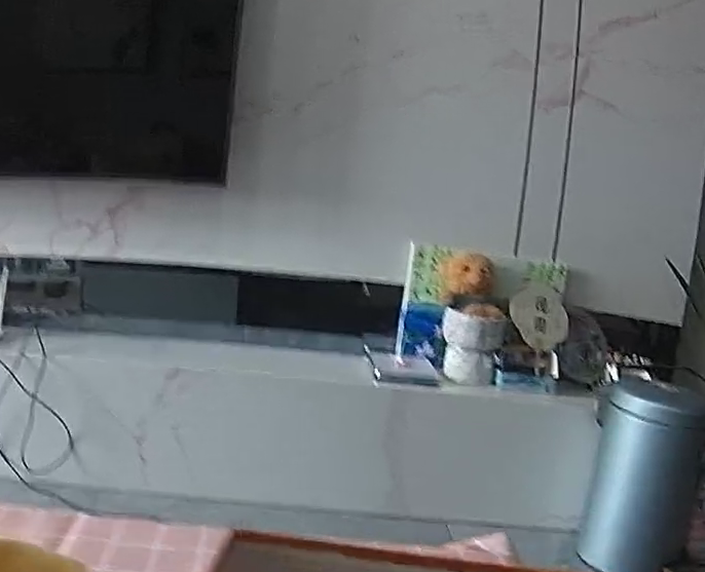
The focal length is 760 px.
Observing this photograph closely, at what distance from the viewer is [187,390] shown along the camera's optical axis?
1.605 meters

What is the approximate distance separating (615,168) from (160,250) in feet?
3.692

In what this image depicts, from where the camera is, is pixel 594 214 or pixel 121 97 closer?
pixel 121 97

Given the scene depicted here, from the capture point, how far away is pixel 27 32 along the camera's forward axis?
1.640 m

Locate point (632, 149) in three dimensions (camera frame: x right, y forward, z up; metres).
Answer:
(0.697, 1.842, 0.368)

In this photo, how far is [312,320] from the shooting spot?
187.5 centimetres

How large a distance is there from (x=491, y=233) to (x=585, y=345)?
0.349 m

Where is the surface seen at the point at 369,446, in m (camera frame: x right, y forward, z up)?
(0.037, 1.638, -0.343)

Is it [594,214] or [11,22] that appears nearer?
[11,22]

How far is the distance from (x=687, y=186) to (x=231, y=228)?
114.6cm

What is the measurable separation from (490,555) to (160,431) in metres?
1.094

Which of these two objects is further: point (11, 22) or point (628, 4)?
point (628, 4)

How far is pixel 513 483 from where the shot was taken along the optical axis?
1.663m

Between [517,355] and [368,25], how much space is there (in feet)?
2.797

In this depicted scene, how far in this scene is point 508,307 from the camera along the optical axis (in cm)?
179.5

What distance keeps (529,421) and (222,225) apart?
0.838m

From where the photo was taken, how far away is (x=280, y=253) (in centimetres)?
183.6

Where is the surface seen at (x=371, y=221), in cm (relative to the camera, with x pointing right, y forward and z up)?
(4.6, 183.8, 15.5)

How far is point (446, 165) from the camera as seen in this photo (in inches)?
71.94

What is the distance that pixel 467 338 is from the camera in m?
1.717

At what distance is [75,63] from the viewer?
1.656 m
